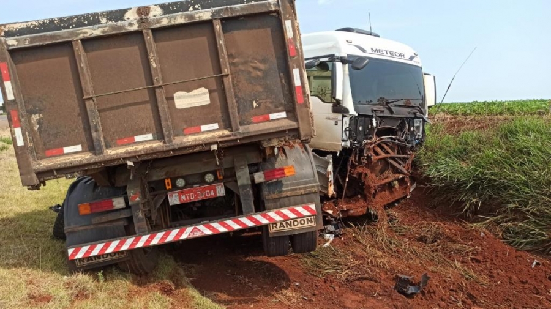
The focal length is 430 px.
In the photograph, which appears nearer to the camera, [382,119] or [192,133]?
[192,133]

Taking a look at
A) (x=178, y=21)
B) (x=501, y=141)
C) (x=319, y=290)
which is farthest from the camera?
(x=501, y=141)

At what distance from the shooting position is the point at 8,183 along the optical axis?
33.2ft

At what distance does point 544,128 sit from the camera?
645cm

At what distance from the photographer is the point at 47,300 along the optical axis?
13.1 feet

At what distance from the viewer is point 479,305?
163 inches

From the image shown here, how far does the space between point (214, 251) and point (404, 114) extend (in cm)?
363

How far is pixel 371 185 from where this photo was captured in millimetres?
6426

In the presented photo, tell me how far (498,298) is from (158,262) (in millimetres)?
3728

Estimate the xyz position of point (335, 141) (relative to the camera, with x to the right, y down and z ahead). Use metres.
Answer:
(0.91, -0.20, 6.49)

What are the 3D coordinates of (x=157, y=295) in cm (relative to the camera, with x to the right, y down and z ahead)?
(-117, 139, 425)

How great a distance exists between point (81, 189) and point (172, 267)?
138 cm

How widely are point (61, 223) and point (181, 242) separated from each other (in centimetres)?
162

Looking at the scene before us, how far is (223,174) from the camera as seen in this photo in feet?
14.6

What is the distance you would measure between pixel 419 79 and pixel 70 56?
18.3 ft

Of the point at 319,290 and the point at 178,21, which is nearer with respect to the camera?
the point at 178,21

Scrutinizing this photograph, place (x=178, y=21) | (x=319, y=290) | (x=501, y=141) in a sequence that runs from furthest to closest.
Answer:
(x=501, y=141) → (x=319, y=290) → (x=178, y=21)

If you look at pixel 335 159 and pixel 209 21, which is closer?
pixel 209 21

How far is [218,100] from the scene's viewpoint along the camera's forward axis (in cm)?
391

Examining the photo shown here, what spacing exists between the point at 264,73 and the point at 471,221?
12.8ft

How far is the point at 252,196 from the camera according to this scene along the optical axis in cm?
436

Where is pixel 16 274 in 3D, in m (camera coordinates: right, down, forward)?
(-2.71, 1.25, 4.51)

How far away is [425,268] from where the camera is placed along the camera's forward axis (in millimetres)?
4926
